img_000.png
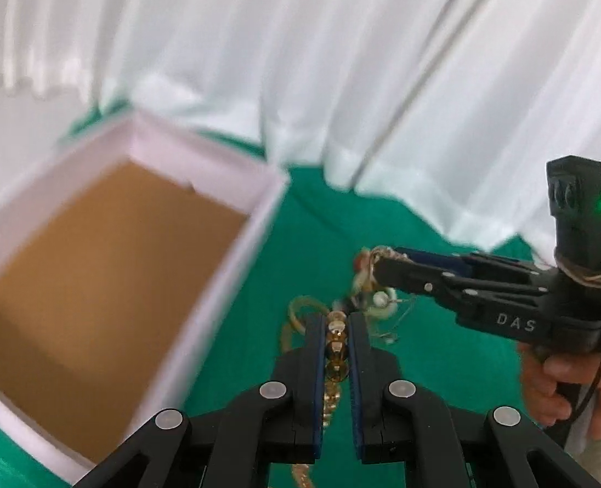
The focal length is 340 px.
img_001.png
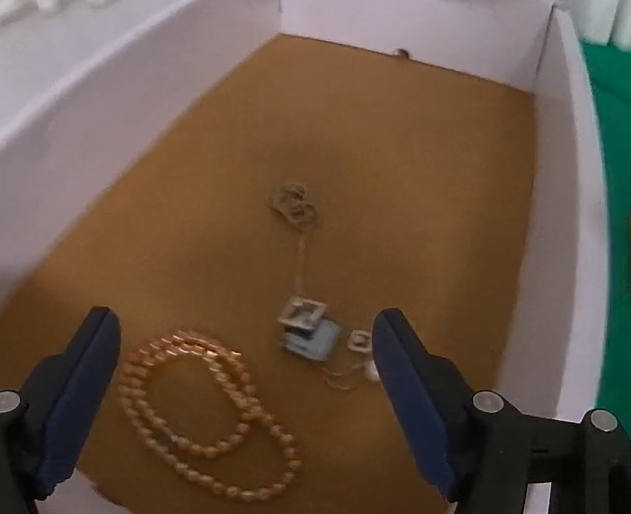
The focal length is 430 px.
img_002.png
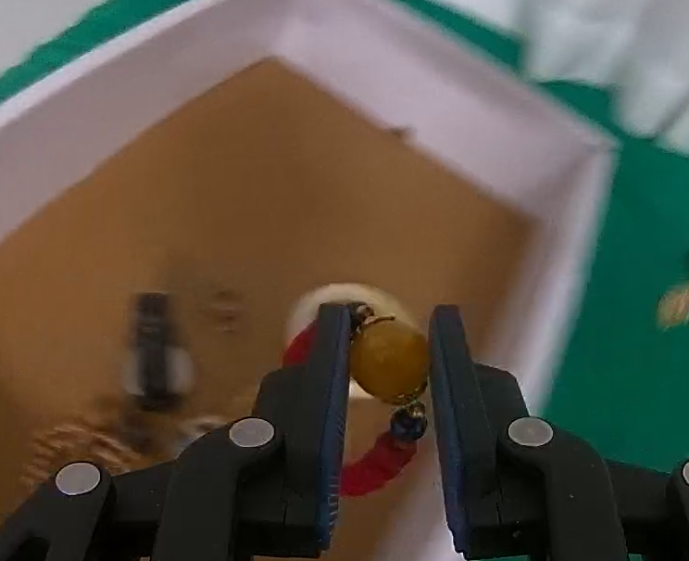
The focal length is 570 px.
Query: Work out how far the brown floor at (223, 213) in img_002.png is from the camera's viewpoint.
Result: Roughly 15.0 inches
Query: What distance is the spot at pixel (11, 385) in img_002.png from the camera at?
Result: Roughly 10.9 inches
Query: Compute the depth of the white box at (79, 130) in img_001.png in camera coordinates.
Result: Roughly 9.3 inches
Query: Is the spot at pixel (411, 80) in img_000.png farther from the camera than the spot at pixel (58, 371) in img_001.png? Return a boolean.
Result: True
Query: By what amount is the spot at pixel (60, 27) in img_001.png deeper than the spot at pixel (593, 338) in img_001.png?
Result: Roughly 15.9 inches
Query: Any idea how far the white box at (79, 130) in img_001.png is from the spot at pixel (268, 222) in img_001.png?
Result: Roughly 5.4 inches
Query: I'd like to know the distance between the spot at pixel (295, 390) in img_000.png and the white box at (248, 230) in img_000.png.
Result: Roughly 14.0 inches
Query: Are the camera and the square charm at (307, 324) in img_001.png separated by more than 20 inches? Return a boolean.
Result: False
